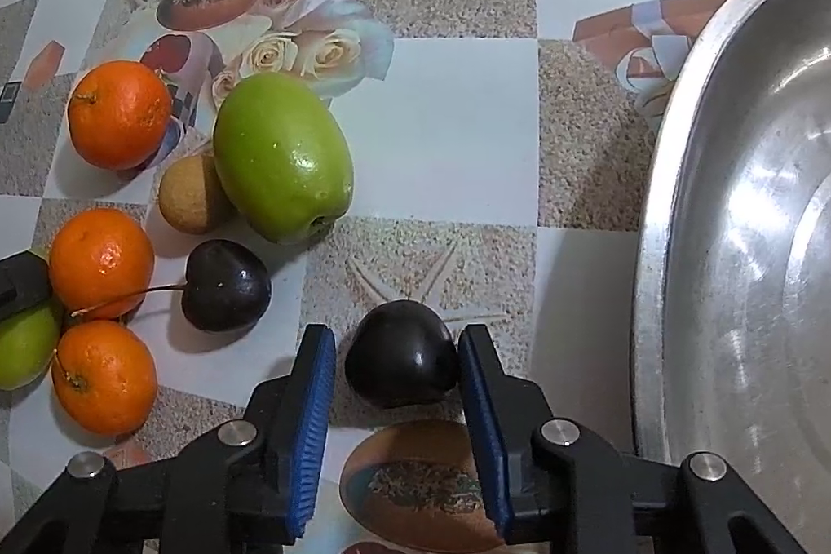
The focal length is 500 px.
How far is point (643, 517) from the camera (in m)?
0.061
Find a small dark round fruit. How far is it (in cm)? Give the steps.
Position in the image: (400, 362)
Endpoints: (346, 360), (454, 346)
Apparent span = sqrt((454 - 346)^2 + (360 - 346)^2) = 109 px
True span ≈ 2.6 cm
Distance from the camera = focal length * true span / apparent span = 500 * 2.6 / 109 = 11.9 cm
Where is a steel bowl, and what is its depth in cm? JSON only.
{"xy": [789, 365], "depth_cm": 10.5}
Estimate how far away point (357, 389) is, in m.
0.119
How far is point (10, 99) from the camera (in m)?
0.202
